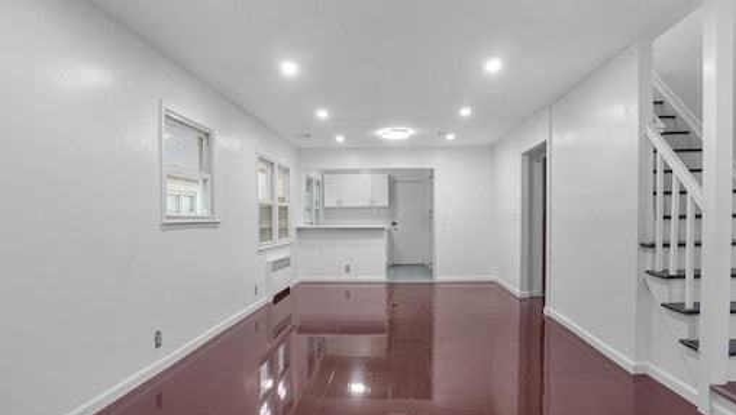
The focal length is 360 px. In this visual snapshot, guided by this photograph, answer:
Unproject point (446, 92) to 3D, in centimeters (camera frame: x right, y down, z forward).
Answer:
(84, -119, 381)

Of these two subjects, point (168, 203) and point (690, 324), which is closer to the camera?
point (690, 324)

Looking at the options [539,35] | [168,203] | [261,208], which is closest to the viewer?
[539,35]

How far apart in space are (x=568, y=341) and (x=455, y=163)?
398 cm

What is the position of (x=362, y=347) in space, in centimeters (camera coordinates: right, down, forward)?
(-4, 131, 334)

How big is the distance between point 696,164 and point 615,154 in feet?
3.10

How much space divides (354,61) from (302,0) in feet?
2.90

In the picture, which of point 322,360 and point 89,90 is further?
point 322,360

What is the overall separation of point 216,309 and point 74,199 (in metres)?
1.86

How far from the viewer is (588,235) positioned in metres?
3.26

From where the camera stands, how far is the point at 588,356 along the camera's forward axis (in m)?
2.94

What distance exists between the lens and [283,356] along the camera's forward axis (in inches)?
124

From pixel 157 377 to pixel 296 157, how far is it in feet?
15.5

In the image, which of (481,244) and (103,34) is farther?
(481,244)

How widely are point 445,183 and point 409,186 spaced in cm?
255

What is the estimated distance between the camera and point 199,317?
341 centimetres

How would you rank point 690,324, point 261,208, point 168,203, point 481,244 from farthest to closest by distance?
1. point 481,244
2. point 261,208
3. point 168,203
4. point 690,324

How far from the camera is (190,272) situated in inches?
131

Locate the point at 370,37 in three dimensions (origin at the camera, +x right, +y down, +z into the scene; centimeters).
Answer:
(3, -122, 271)

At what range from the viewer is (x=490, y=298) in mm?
5260

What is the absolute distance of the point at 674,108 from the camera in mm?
3496

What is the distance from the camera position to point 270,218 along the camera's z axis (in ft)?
19.3

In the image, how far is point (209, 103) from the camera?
380 centimetres
